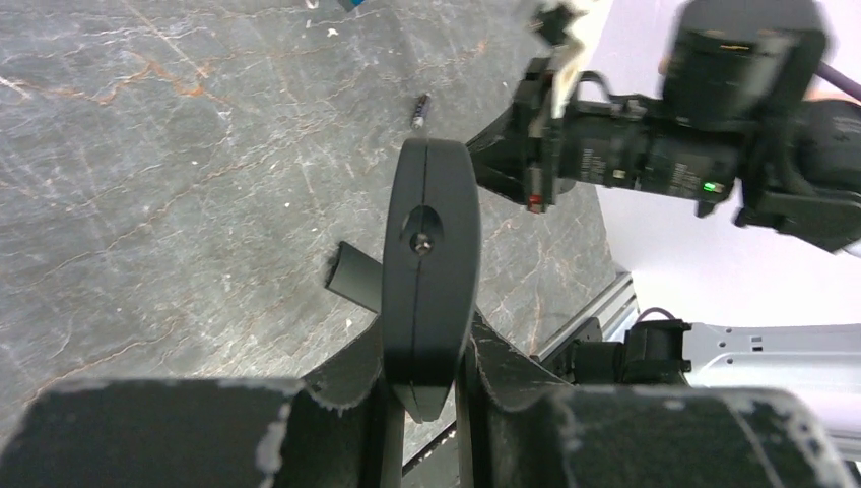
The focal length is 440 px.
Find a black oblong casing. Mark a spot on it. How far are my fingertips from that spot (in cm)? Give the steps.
Where the fingertips would meet: at (430, 302), depth ≈ 14.9 cm
Black oblong casing: at (432, 280), depth ≈ 6.7 cm
Ahead = object depth − fingertip depth = 6.7 − 14.9 = -8.2 cm
Right of the fingertips ≈ 0.1 cm
Down from the fingertips ≈ -1.4 cm
Distance = √(ahead² + right² + down²) = √((-8.2)² + 0.1² + (-1.4)²) = 8.3 cm
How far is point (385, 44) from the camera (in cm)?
40.0
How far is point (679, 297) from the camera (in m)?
0.763
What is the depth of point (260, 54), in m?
0.302
